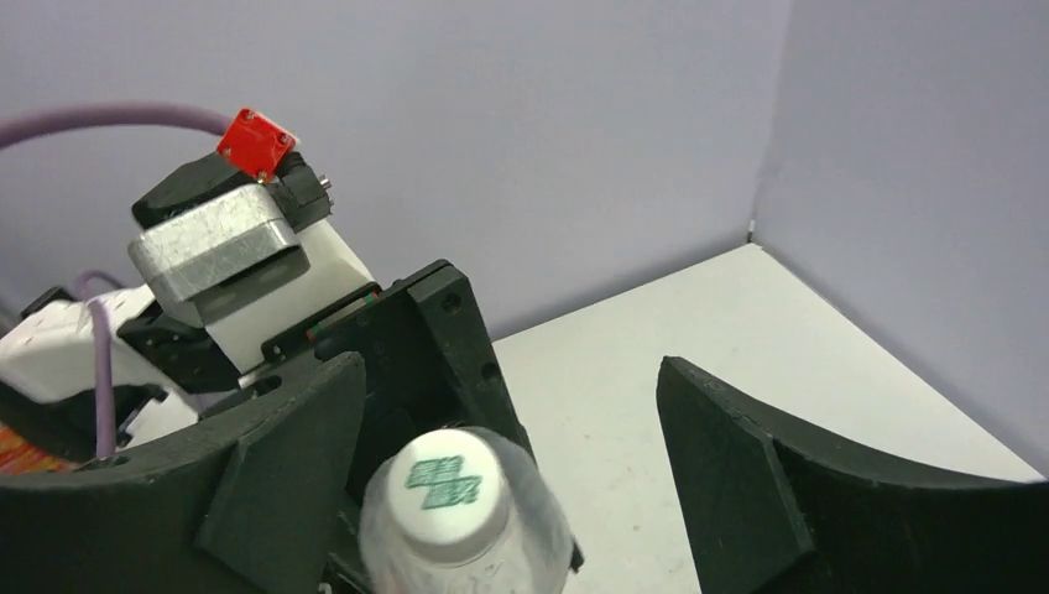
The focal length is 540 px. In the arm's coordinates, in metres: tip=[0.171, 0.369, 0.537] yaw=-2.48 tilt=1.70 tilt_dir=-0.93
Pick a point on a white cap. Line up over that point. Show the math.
White cap: pixel (443, 505)
Spot straight below the gripper: below the picture
Offset right in the picture ≈ -0.017 m
Offset up in the picture ≈ -0.036 m (measured parallel to the ground, though from here the point appears above the landing spot)
Picture right, in the arm's axes = (cos(yaw), sin(yaw)) = (cos(-2.48), sin(-2.48)) = (-0.789, -0.614)
Picture up, in the arm's axes = (-sin(yaw), cos(yaw)) = (0.614, -0.789)
Move = offset right · picture right + offset up · picture up = -0.017 · (-0.789, -0.614) + (-0.036) · (0.614, -0.789) = (-0.009, 0.039) m
Goal = tip + move = (0.171, 0.369) + (-0.009, 0.039) = (0.162, 0.408) m
Distance to move = √((-0.009)² + 0.039²) = 0.040 m
Lined up before the move (within 0.02 m)? 0.040 ≥ 0.02, so no
